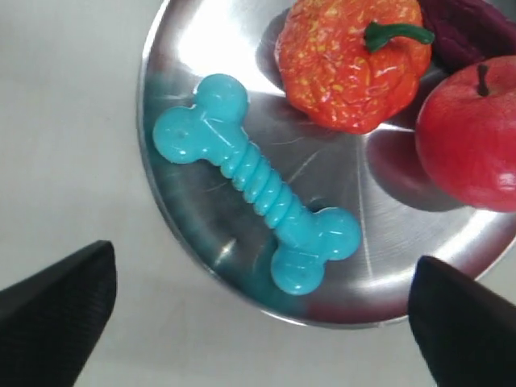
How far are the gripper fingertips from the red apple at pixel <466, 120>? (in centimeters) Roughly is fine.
approx. 14 cm

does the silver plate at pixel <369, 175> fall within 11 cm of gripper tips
no

